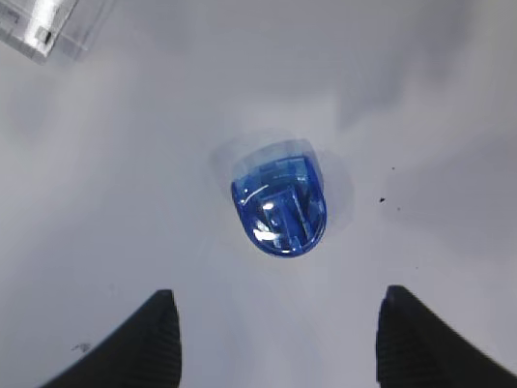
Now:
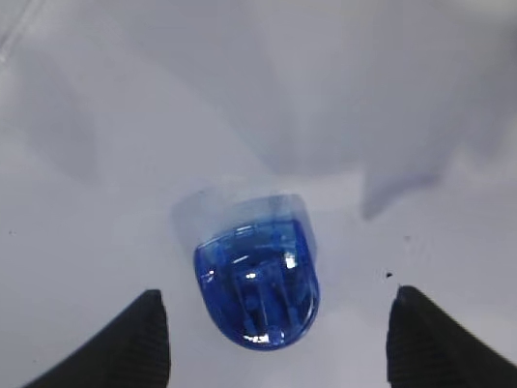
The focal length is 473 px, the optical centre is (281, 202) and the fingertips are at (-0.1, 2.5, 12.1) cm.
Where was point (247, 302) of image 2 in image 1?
[272, 219]
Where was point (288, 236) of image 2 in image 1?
[301, 169]
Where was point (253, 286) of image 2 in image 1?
[276, 207]
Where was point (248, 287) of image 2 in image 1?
[273, 208]
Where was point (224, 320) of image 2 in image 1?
[256, 234]
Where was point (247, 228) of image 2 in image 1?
[270, 164]
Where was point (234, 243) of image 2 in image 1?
[260, 176]
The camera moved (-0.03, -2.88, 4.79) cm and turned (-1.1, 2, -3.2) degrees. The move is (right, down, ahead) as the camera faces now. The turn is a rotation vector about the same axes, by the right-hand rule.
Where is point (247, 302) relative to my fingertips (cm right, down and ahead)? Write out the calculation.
Match in image 1: (272, 219)
Lens distortion: small
With the camera's turn undone = (272, 219) rotated by (1.1, -2, 3.2) degrees = (255, 209)
Parallax in y = 209 − 302 = -93 px
Pixels from centre = 209 − 202 = 7 px
Depth = (focal length × move down − pixels from centre × move ahead) / parallax = (473 × (-2.88) − 7 × 4.79) / (-93) = (-1362.24 − 33.53) / (-93) = -1395.77 / (-93) = 15.0 cm
Right of the camera = (x − centre x) × depth / focal length = (247 − 281) × 15.0 / 473 = -1.1 cm
Down from the camera = (y − centre y) × depth / focal length = (302 − 202) × 15.0 / 473 = 3.2 cm
From the fingertips = (right, down, depth) − fingertips = (-1.1, 3.2, 15.0) − (-0.1, 2.5, 12.1) = (-1.0, 0.7, 2.9) cm
Between the fingers? no
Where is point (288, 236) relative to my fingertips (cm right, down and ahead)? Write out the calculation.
Match in image 1: (301, 169)
Lens distortion: small
With the camera's turn undone = (301, 169) rotated by (1.1, -2, 3.2) degrees = (287, 161)
Parallax in y = 161 − 236 = -75 px
Pixels from centre = 161 − 202 = -41 px
Depth = (focal length × move down − pixels from centre × move ahead) / parallax = (473 × (-2.88) − (-41) × 4.79) / (-75) = (-1362.24 − (-196.39)) / (-75) = -1165.85 / (-75) = 15.5 cm
Right of the camera = (x − centre x) × depth / focal length = (288 − 281) × 15.5 / 473 = 0.2 cm
Down from the camera = (y − centre y) × depth / focal length = (236 − 202) × 15.5 / 473 = 1.1 cm
From the fingertips = (right, down, depth) − fingertips = (0.2, 1.1, 15.5) − (-0.1, 2.5, 12.1) = (0.3, -1.4, 3.4) cm
Between the fingers? no
